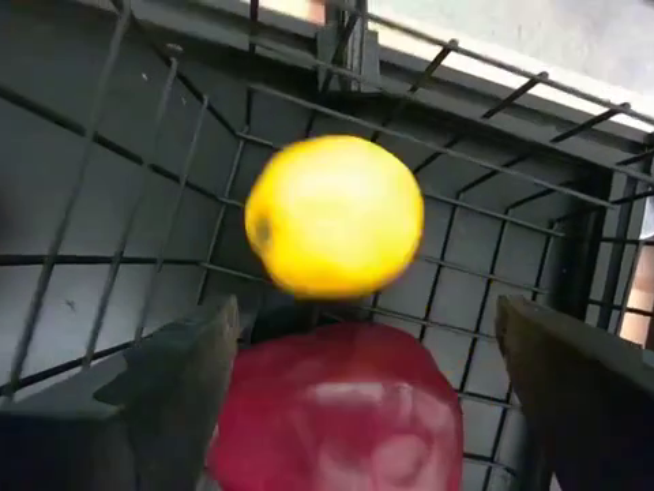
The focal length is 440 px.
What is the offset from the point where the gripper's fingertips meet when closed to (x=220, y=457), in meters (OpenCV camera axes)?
(-0.046, 0.047, 0.028)

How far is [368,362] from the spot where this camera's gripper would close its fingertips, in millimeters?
33

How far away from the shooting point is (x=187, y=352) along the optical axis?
79mm

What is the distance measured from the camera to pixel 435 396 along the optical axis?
5.27 inches

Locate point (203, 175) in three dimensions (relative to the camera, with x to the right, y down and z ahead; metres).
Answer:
(-0.053, -0.030, 0.193)

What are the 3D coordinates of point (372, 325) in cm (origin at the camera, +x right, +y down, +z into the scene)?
(1.7, 2.9, 16.3)

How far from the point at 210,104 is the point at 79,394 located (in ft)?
0.500

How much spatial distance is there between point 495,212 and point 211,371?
16.5 cm

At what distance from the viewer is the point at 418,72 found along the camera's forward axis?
190 millimetres

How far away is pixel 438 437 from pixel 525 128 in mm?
140

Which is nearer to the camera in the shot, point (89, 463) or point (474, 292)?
point (89, 463)

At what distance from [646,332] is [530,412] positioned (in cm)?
16.9

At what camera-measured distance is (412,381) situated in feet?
0.440

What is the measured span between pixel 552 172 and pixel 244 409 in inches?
6.93

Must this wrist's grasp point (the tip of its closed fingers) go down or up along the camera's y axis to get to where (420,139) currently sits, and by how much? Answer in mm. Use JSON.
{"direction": "up", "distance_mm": 67}

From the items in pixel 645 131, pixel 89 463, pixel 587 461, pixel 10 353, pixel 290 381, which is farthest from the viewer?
pixel 645 131

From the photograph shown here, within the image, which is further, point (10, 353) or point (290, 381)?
point (10, 353)

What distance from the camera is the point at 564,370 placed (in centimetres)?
8.0

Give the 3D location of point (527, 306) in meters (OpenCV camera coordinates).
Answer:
(0.044, 0.013, 0.096)

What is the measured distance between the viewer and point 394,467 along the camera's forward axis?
13.1 cm

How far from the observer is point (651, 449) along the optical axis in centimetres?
6.1

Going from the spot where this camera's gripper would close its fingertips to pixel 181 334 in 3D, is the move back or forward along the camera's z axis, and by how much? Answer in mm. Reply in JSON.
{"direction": "back", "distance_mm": 25}

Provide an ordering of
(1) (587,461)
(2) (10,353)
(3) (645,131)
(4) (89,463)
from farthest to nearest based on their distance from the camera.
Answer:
(3) (645,131)
(2) (10,353)
(1) (587,461)
(4) (89,463)

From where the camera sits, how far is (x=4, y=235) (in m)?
0.181

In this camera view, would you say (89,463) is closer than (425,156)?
Yes

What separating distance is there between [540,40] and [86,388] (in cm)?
23.1

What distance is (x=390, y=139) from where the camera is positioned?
0.671ft
